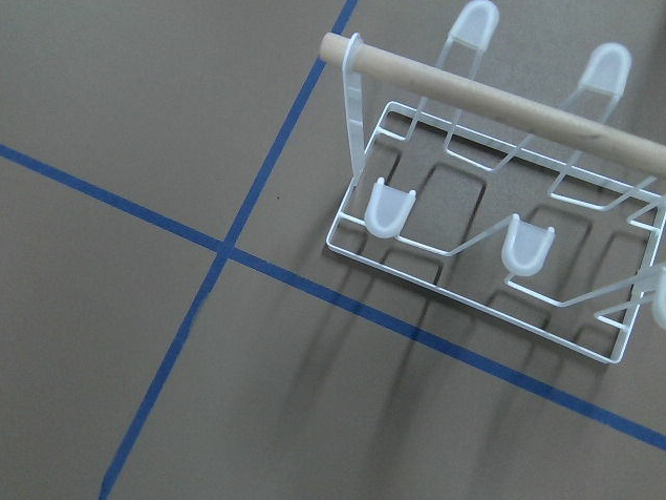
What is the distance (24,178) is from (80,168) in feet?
0.167

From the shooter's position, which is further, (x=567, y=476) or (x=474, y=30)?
(x=567, y=476)

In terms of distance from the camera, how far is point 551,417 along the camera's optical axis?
13.66 inches

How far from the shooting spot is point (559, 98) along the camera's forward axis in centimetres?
39.6

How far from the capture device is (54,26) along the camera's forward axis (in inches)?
17.89

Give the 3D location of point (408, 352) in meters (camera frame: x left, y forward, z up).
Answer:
(-0.057, 0.365, -0.077)

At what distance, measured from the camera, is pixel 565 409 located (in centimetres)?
34.7

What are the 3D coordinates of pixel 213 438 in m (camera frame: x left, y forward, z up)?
(0.090, 0.364, -0.141)

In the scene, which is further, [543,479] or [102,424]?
[102,424]

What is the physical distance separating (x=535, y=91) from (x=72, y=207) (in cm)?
40.0

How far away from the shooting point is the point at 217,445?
1.190 feet

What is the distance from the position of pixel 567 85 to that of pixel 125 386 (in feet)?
1.409

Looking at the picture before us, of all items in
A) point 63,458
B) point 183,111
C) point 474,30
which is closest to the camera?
point 474,30

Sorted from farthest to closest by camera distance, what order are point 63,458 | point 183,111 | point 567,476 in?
point 183,111 → point 63,458 → point 567,476

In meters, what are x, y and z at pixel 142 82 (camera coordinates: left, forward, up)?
(0.171, 0.433, 0.150)

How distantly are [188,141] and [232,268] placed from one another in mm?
120

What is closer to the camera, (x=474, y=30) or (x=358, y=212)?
(x=474, y=30)

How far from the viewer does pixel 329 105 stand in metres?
0.413

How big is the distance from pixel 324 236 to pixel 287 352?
0.311 feet

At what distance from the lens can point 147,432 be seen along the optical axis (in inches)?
14.54

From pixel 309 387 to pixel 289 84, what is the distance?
25.3cm

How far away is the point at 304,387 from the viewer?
36.6 centimetres

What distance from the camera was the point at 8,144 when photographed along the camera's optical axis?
432 mm
